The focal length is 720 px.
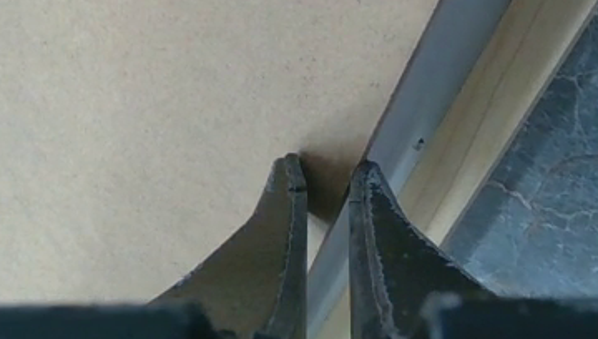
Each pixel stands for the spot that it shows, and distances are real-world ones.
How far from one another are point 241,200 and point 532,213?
0.073 m

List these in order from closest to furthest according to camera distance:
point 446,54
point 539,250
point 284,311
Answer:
point 284,311, point 446,54, point 539,250

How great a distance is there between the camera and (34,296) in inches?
10.64

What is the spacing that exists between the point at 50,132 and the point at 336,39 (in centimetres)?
11.5

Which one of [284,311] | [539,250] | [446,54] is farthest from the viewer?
[539,250]

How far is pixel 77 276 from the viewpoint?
0.249 meters

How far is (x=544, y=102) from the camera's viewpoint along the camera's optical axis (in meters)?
0.166

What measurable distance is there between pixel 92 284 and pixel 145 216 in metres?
0.045

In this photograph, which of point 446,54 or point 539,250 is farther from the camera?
point 539,250

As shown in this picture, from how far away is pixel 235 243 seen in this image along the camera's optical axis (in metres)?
0.100

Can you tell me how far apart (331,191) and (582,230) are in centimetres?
8.0

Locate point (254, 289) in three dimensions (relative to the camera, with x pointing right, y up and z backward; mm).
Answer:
(-5, -13, -83)

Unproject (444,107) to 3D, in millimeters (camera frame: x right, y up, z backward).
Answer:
(36, 15, -174)

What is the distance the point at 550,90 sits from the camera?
16.4 centimetres

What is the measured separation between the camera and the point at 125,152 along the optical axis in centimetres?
21.0

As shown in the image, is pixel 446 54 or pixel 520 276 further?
pixel 520 276

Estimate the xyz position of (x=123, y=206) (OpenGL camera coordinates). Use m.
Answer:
(-0.052, -0.011, -0.220)

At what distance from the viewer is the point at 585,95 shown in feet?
0.524

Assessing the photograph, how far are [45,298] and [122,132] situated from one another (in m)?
0.089

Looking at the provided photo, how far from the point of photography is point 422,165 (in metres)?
0.187

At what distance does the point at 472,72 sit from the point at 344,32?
0.121ft

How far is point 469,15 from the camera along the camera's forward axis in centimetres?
15.0
